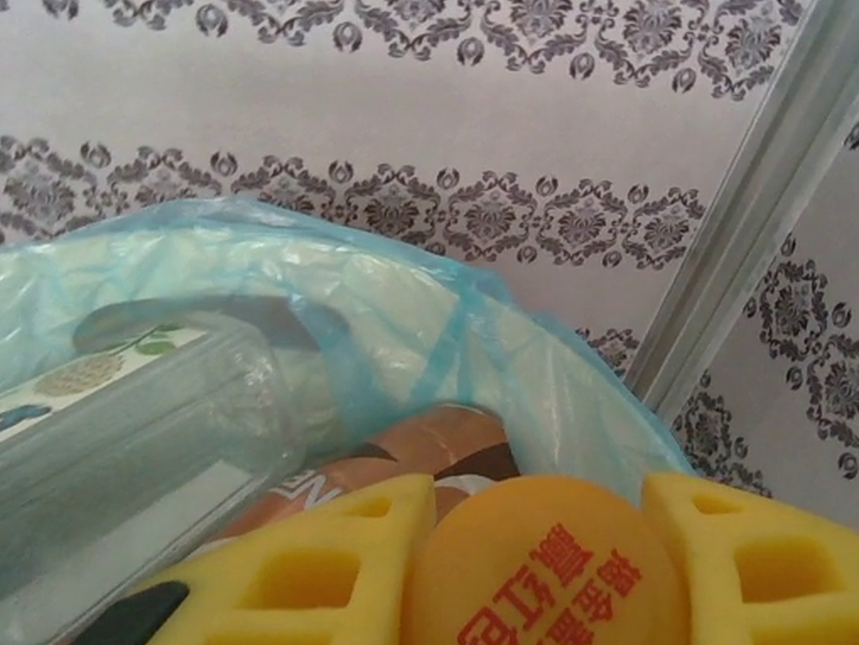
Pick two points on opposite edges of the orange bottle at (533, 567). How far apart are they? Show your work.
Actual size ~ 2.9 cm
Edges: (415, 567), (674, 567)
Size in the image = 674 - 415 = 259 px
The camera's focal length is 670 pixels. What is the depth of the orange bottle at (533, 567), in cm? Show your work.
Distance from the camera = focal length * actual size / size in the image = 670 * 2.9 / 259 = 7.5 cm
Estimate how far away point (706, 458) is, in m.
0.487
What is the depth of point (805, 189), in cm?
38.7
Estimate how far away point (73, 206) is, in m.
0.348
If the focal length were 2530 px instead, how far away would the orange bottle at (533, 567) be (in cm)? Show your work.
Distance from the camera = focal length * actual size / size in the image = 2530 * 2.9 / 259 = 28.3 cm
